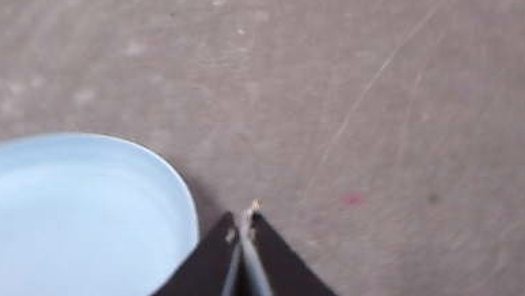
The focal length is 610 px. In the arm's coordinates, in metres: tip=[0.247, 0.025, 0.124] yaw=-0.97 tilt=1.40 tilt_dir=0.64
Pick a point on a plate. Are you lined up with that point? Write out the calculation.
Plate: at (27, 247)
Going straight down, the gripper lands: below the picture
Gap right in the picture ≈ -0.131 m
Gap up in the picture ≈ 0.130 m
Picture right, in the arm's axes = (cos(yaw), sin(yaw)) = (cos(-0.97), sin(-0.97)) = (0.565, -0.825)
Picture up, in the arm's axes = (-sin(yaw), cos(yaw)) = (0.825, 0.565)
Move = gap right × picture right + gap up × picture up = -0.131 × (0.565, -0.825) + 0.130 × (0.825, 0.565) = (0.033, 0.182) m
Goal = tip + move = (0.247, 0.025) + (0.033, 0.182) = (0.280, 0.207) m
Distance to move = √(0.033² + 0.182²) = 0.185 m
Lined up (within 0.02 m)? 0.185 ≥ 0.02, so no
